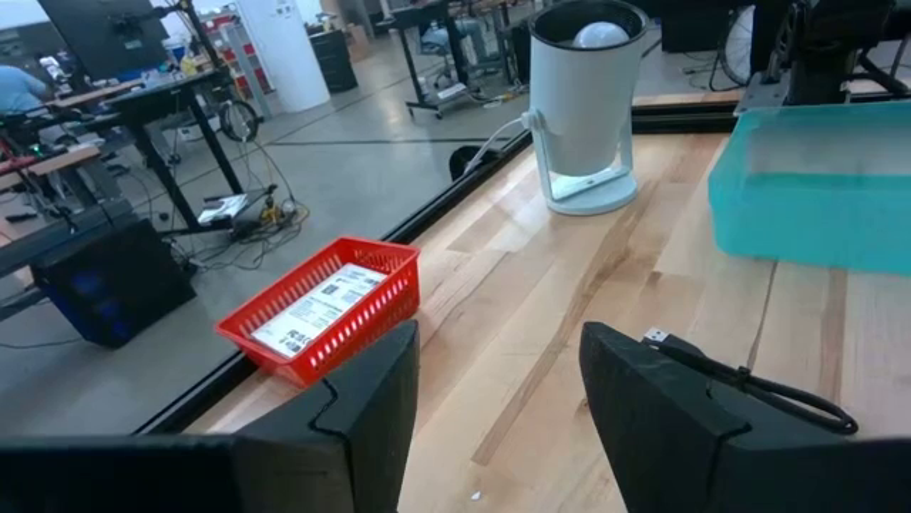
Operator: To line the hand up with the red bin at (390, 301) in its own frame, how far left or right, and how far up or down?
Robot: 8.4 cm left, 14.8 cm down
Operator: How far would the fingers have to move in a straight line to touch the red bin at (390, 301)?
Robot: 38.6 cm
